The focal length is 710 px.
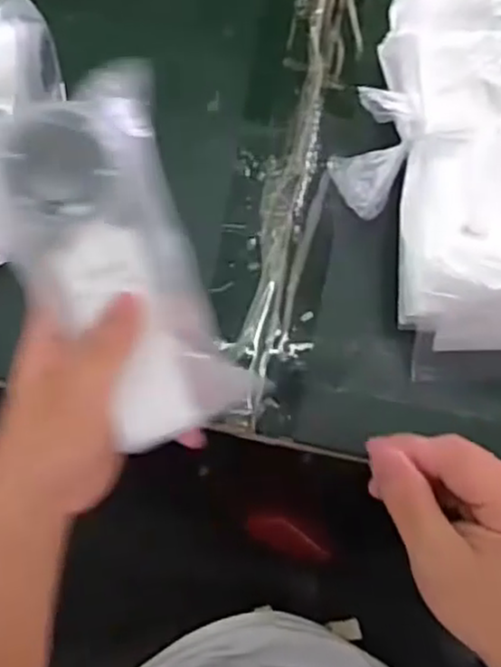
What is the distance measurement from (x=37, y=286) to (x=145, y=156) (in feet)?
0.273

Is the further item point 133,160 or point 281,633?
point 281,633

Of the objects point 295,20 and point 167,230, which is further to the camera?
point 295,20

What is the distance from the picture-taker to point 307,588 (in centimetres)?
61.1

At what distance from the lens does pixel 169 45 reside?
51.2 cm

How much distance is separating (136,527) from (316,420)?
360mm

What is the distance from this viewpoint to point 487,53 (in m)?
0.451

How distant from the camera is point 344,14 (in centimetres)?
51.3

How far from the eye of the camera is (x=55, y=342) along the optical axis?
0.339m

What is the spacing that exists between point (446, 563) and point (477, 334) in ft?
0.514

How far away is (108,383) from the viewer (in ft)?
1.110

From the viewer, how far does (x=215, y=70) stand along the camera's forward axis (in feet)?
1.678

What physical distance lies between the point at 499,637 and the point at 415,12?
365 mm

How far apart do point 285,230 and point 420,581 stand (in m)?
0.243

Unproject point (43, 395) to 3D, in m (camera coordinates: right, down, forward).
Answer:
(-0.100, 0.030, 0.342)

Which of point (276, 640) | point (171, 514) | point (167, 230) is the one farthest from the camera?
point (171, 514)

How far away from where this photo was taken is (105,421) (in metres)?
0.342

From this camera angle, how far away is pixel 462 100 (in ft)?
1.466

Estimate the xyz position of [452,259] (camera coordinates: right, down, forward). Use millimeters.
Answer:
(124, -46, 445)

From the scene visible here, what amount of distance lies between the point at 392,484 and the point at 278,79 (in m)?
0.309

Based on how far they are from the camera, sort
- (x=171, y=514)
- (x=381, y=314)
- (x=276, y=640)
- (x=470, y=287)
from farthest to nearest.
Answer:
1. (x=171, y=514)
2. (x=276, y=640)
3. (x=381, y=314)
4. (x=470, y=287)

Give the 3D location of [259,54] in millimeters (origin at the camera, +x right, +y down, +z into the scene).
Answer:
(7, -208, 517)

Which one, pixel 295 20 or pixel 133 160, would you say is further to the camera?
pixel 295 20
